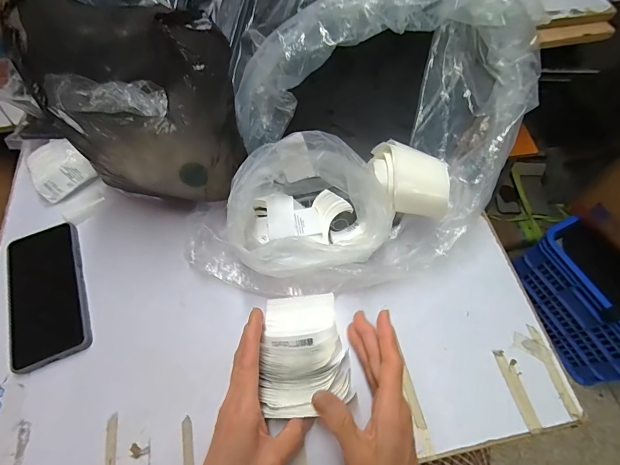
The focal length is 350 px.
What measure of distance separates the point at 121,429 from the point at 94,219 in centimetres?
25.4

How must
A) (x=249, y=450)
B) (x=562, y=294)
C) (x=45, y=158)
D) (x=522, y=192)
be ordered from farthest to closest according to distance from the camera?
(x=522, y=192)
(x=562, y=294)
(x=45, y=158)
(x=249, y=450)

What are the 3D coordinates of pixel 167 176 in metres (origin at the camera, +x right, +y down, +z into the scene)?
(-0.154, -0.060, 0.374)

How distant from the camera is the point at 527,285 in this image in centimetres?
104.7

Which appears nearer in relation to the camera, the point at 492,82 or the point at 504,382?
the point at 504,382

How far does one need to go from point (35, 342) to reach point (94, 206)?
0.176 meters

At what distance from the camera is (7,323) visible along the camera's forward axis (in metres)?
0.376

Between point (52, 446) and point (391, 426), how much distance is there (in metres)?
0.362

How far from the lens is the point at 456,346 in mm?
371

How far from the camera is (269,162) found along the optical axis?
0.348 m

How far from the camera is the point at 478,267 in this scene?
40.6 centimetres

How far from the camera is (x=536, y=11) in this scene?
1.952ft

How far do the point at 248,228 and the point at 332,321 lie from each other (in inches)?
5.59

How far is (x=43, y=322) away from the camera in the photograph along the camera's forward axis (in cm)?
37.8

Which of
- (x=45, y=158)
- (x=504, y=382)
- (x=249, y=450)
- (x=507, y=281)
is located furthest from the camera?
(x=45, y=158)

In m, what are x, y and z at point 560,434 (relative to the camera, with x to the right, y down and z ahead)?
(0.679, 0.548, 0.940)

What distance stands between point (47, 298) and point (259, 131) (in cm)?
31.3

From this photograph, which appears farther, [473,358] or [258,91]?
[258,91]

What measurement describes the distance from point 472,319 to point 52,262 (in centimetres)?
49.2

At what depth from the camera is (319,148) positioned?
1.149 feet

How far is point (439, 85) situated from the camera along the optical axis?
41.2cm

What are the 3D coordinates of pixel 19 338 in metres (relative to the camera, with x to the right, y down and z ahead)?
(-0.311, 0.113, 0.372)
